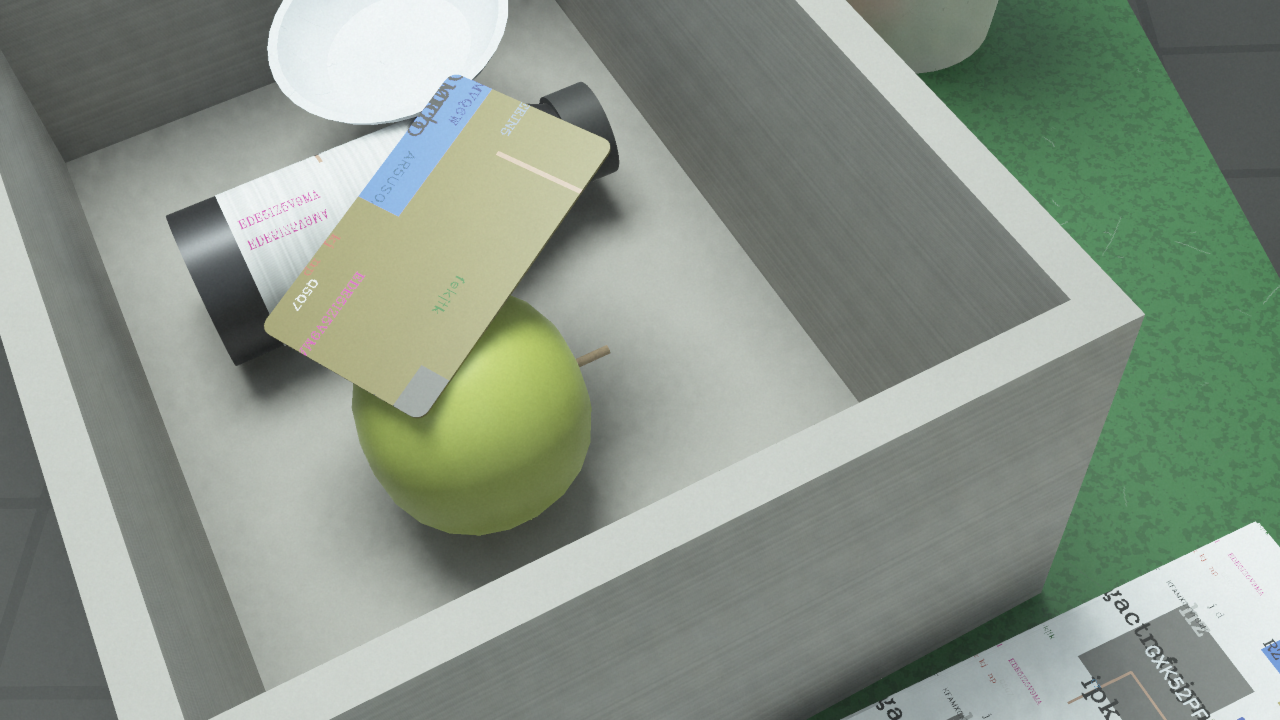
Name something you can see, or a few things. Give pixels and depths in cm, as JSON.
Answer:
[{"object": "bowl", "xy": [379, 53], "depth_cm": 44.0}]

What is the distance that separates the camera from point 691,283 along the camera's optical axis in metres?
0.432

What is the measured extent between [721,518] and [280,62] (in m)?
0.248

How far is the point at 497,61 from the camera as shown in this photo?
496 mm

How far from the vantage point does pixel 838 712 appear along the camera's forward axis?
35.3 centimetres

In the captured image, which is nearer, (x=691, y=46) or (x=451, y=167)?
(x=451, y=167)

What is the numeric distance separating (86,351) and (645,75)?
0.677 feet

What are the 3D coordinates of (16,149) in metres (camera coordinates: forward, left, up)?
(0.363, 0.161, 0.054)

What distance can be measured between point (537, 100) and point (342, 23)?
0.235ft

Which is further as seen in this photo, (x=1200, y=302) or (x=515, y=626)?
(x=1200, y=302)

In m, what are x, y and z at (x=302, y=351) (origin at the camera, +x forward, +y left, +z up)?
(0.350, 0.084, 0.002)

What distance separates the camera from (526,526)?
0.386 meters

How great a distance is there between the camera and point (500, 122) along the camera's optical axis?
366 millimetres

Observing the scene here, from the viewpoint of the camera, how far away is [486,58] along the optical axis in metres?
0.417

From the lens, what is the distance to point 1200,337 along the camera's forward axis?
0.412 meters

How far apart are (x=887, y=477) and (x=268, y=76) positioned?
0.312m

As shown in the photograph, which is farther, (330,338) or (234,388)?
(234,388)

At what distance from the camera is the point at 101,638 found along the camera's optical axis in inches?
9.65
